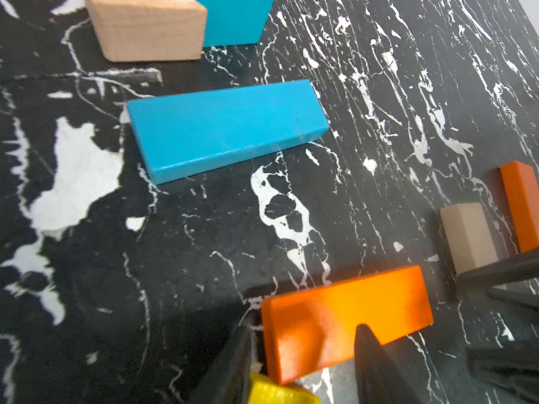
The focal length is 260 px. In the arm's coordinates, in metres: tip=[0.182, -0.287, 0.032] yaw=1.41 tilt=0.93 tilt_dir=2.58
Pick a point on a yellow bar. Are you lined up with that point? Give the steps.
Yellow bar: at (283, 403)
Where the gripper would land if lowered vertically: (296, 335)
Gap right in the image ≈ -0.005 m
Gap up in the image ≈ -0.020 m
Image right, in the arm's axes = (cos(yaw), sin(yaw)) = (cos(1.41), sin(1.41)) = (0.160, 0.987)
Image up, in the arm's axes = (-sin(yaw), cos(yaw)) = (-0.987, 0.160)
Move = gap right × image right + gap up × image up = -0.005 × (0.160, 0.987) + (-0.020) × (-0.987, 0.160) = (0.019, -0.008) m
Target = tip + move = (0.182, -0.287) + (0.019, -0.008) = (0.201, -0.295) m
Length of the move = √(0.019² + (-0.008)²) = 0.021 m
Lined up (within 0.02 m)? 0.021 ≥ 0.02, so no
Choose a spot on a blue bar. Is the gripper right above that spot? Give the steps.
Blue bar: at (223, 129)
Where the gripper would land if lowered vertically: (296, 335)
Gap right in the image ≈ -0.036 m
Gap up in the image ≈ 0.078 m
Image right, in the arm's axes = (cos(yaw), sin(yaw)) = (cos(1.41), sin(1.41)) = (0.160, 0.987)
Image up, in the arm's axes = (-sin(yaw), cos(yaw)) = (-0.987, 0.160)
Move = gap right × image right + gap up × image up = -0.036 × (0.160, 0.987) + 0.078 × (-0.987, 0.160) = (-0.083, -0.023) m
Target = tip + move = (0.182, -0.287) + (-0.083, -0.023) = (0.099, -0.310) m
Length of the move = √((-0.083)² + (-0.023)²) = 0.086 m
Lined up (within 0.02 m)? 0.086 ≥ 0.02, so no
